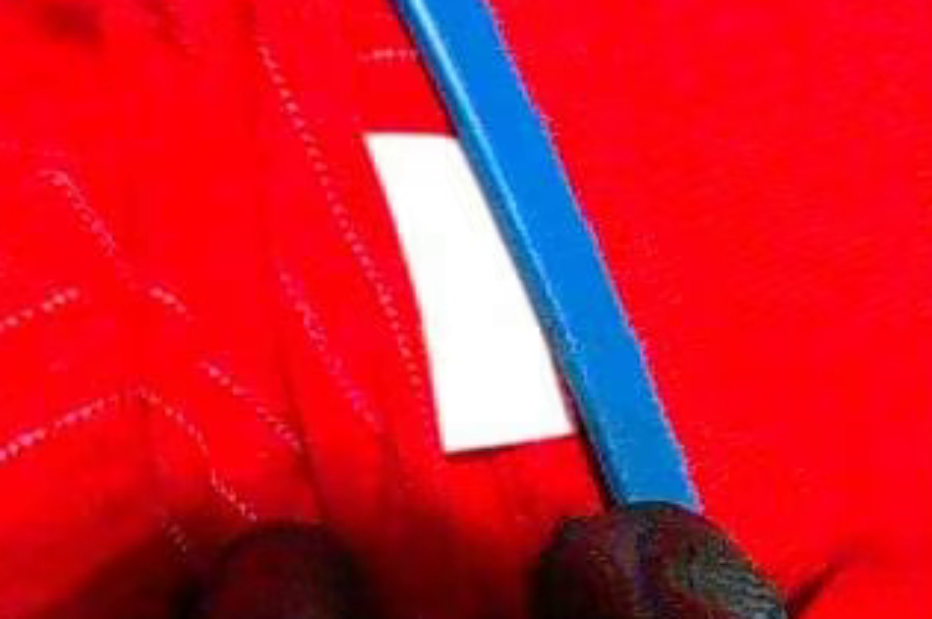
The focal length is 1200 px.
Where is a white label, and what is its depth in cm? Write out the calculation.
Position in the image: (491, 366)
Edges: (433, 137), (509, 443)
Size in the image = sqrt((509 - 433)^2 + (443 - 137)^2) = 315 px
Real size: about 2.9 cm
Distance from the camera = focal length * real size / size in the image = 1200 * 2.9 / 315 = 11.0 cm
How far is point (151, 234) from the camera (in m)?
0.099
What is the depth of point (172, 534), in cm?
9.2
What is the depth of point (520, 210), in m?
0.108
